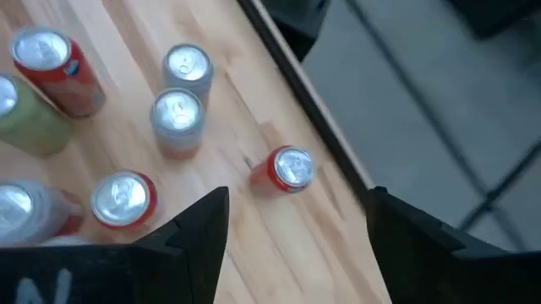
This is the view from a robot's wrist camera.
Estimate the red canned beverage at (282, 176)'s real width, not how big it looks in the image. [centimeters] Around 6.0 cm across.
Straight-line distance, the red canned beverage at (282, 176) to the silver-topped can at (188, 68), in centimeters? They're about 17.9 cm apart.
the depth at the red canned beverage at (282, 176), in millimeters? Somewhere near 344 mm.
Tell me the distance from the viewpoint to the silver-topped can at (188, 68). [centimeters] 34.1 cm from the camera.
